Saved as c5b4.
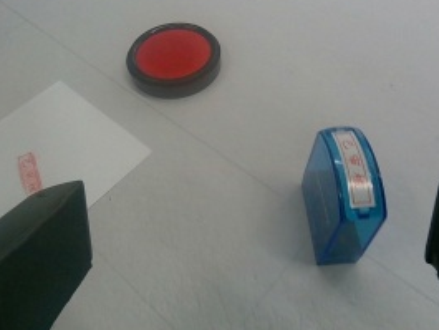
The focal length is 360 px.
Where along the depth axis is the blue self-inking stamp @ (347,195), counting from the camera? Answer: 14.3 centimeters
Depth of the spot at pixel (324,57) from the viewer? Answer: 26.8 centimeters
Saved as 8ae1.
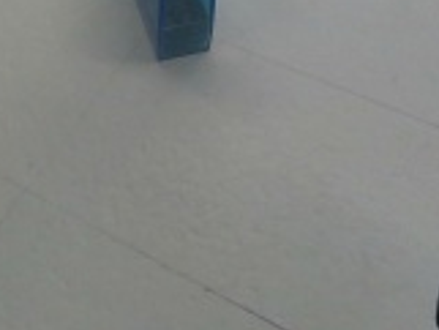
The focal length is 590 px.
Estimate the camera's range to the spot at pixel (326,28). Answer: 24.3 centimeters
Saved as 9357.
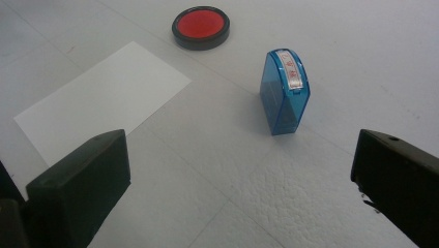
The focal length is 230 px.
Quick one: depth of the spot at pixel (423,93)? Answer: 20.9 centimeters
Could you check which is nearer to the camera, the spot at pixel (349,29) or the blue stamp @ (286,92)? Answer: the blue stamp @ (286,92)
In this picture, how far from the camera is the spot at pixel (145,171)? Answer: 18.7 centimeters
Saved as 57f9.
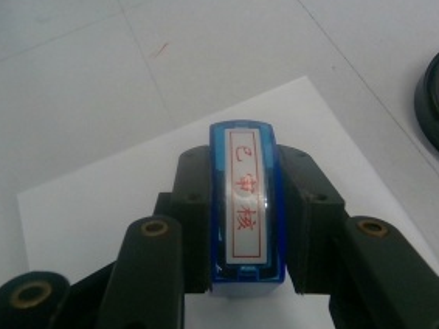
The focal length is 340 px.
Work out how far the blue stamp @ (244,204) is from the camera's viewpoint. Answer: 8.4 centimeters
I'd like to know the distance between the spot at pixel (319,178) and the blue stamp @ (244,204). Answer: 2.0 centimeters
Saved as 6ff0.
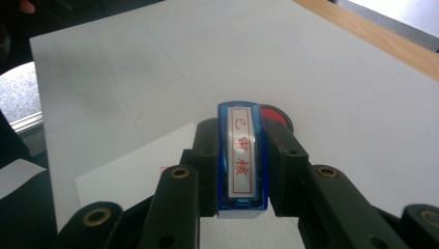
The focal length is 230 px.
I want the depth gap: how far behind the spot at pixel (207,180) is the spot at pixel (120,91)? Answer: 25.3 centimeters
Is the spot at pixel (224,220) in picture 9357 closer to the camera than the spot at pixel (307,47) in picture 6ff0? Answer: yes
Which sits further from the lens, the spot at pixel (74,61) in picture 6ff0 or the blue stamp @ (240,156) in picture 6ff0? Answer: the spot at pixel (74,61) in picture 6ff0
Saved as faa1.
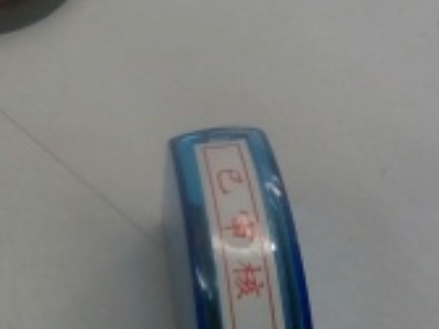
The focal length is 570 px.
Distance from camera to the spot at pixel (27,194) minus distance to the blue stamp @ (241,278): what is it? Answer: 6.2 centimeters
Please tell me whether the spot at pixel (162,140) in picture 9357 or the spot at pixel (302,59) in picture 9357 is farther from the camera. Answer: the spot at pixel (302,59) in picture 9357
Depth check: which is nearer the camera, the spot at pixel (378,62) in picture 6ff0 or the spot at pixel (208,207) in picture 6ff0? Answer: the spot at pixel (208,207) in picture 6ff0
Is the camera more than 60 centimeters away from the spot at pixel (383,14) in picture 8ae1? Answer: no
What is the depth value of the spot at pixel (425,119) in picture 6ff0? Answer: 27.6 centimeters
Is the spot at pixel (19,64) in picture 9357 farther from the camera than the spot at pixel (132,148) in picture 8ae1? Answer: yes
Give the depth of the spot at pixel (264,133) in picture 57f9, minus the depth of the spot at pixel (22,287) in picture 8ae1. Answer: -8.3 centimeters
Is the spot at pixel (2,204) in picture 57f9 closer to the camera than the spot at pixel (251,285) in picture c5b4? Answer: yes
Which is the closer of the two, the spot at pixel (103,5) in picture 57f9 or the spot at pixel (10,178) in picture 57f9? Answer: the spot at pixel (10,178) in picture 57f9
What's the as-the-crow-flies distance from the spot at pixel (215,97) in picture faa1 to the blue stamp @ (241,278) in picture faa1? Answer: 9.1 centimeters
